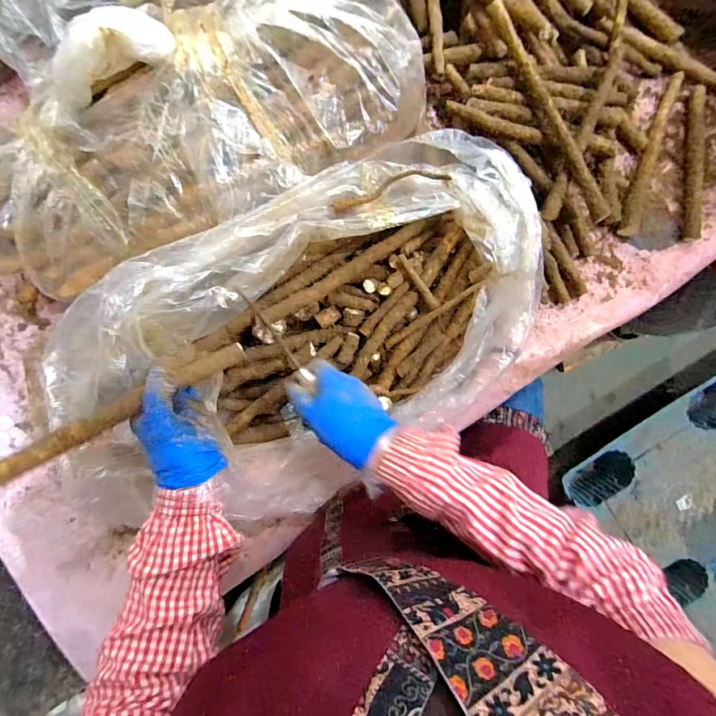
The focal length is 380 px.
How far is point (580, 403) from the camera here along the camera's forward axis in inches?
53.34

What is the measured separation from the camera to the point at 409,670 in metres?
0.218

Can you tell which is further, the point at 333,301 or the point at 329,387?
the point at 333,301

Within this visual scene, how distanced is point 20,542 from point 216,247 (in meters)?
0.539

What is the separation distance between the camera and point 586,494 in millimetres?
1169

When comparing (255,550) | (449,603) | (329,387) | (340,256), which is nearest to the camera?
(449,603)

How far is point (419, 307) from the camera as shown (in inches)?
19.36

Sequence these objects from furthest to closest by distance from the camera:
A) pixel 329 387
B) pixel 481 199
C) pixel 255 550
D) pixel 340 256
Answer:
1. pixel 255 550
2. pixel 340 256
3. pixel 481 199
4. pixel 329 387

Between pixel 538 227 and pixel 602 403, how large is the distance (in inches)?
48.78

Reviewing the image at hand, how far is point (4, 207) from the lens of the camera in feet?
1.419

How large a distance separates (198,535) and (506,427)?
1.641 feet

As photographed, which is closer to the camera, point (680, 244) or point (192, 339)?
point (192, 339)

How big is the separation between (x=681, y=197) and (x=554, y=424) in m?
0.960

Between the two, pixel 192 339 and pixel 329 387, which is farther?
pixel 192 339

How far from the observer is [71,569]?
567 millimetres

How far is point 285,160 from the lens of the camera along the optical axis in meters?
0.445

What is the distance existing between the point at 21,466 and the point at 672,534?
1.503 m

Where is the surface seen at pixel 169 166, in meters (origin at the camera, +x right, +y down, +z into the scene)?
(-0.219, -0.222, 0.436)

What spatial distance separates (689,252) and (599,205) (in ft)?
0.568

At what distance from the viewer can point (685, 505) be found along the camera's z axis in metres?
1.116

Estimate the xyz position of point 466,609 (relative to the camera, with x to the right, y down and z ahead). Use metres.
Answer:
(0.072, 0.167, 0.250)

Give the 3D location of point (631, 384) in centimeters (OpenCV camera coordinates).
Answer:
(95.6, 9.2, 131.5)

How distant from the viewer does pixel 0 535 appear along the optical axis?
54.2 cm
